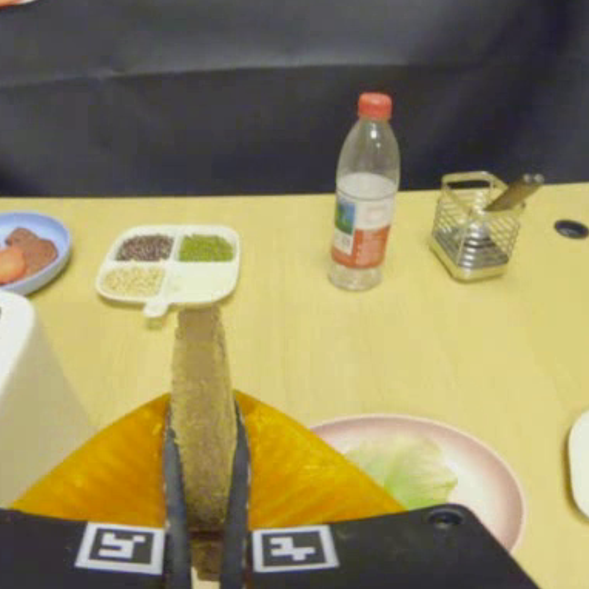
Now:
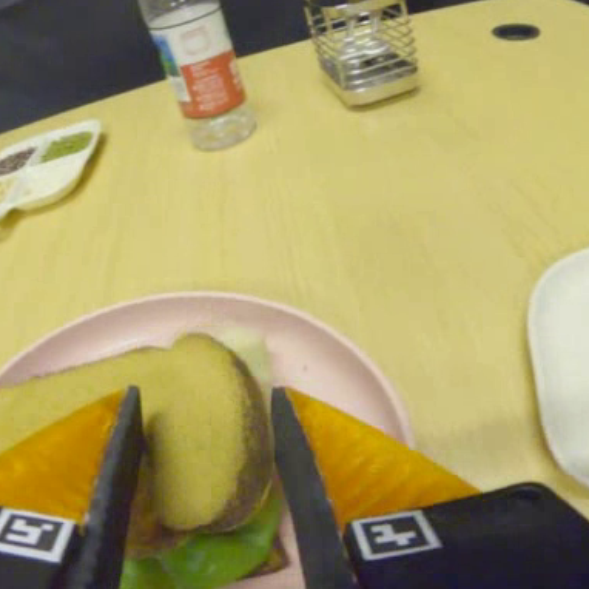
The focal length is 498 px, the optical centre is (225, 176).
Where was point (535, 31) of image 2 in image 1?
[586, 231]
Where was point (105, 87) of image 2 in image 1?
[215, 184]
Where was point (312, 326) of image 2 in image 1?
[467, 443]
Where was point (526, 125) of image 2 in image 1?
[569, 309]
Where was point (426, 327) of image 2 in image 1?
[510, 445]
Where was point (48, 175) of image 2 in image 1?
[197, 276]
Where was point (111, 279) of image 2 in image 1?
[287, 391]
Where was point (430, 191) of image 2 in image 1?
[509, 354]
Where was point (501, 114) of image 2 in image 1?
[554, 297]
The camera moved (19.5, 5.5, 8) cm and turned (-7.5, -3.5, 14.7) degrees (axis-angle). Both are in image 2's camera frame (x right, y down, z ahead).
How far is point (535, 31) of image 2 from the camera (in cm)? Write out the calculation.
Same point in image 1: (586, 231)
Lens distortion: too large to triangulate
Estimated depth ≈ 51.2 cm
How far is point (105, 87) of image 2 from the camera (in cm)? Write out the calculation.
Same point in image 1: (215, 184)
Lens distortion: too large to triangulate
Estimated depth ≈ 77.6 cm
